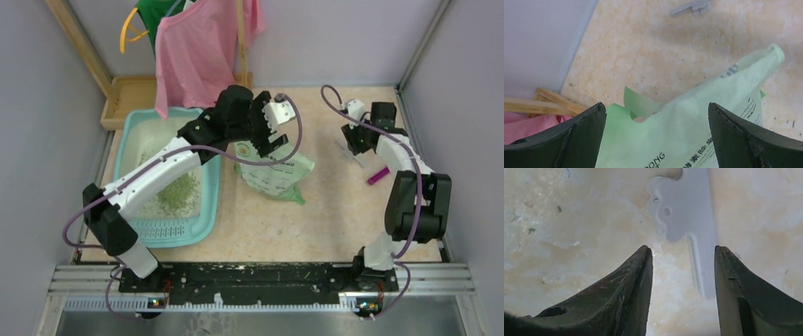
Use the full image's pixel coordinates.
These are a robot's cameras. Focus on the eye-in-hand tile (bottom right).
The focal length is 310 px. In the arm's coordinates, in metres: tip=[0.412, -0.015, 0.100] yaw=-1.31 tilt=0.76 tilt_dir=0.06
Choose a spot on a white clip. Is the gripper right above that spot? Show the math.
White clip: at (689, 200)
Spot straight below the gripper: (668, 227)
Gap right in the image ≈ 0.016 m
Gap up in the image ≈ 0.017 m
Image right, in the arm's axes = (cos(yaw), sin(yaw)) = (cos(-1.31), sin(-1.31)) = (0.258, -0.966)
Image up, in the arm's axes = (-sin(yaw), cos(yaw)) = (0.966, 0.258)
Move = gap right · image right + gap up · image up = 0.016 · (0.258, -0.966) + 0.017 · (0.966, 0.258) = (0.021, -0.011) m
New position = tip + move = (0.412, -0.015) + (0.021, -0.011) = (0.433, -0.026) m
Length of the move = √(0.021² + (-0.011)²) = 0.024 m
Lined up (within 0.02 m)? 0.024 ≥ 0.02, so no
